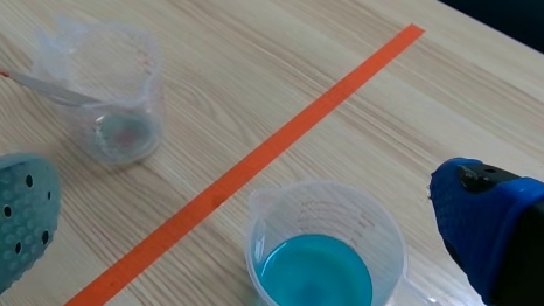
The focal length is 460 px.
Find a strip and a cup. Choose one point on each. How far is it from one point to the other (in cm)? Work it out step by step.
Strip: pixel (90, 299), depth ~ 32.4 cm
Cup: pixel (106, 61), depth ~ 38.9 cm
Offset in the image plane ~ 18.5 cm
Depth offset = 38.9 - 32.4 = 6.5 cm
Distance = sqrt(offset in the image plane**2 + depth offset**2) = sqrt(18.5**2 + 6.5**2) = 19.6 cm
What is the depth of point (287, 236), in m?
0.316
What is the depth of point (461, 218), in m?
0.101
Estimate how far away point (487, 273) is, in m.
0.094
